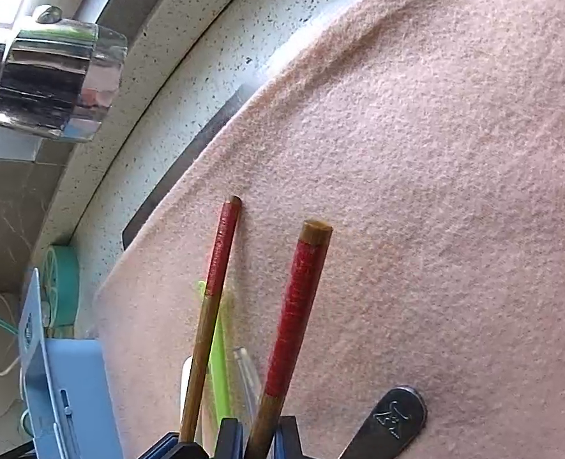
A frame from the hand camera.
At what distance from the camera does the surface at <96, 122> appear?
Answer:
13.3cm
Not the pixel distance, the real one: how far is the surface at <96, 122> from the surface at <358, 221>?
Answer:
10.1cm
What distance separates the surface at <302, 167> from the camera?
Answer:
15.4cm
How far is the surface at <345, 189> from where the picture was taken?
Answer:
13.7cm
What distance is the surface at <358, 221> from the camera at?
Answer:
13.1cm
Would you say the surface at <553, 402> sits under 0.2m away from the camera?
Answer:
yep
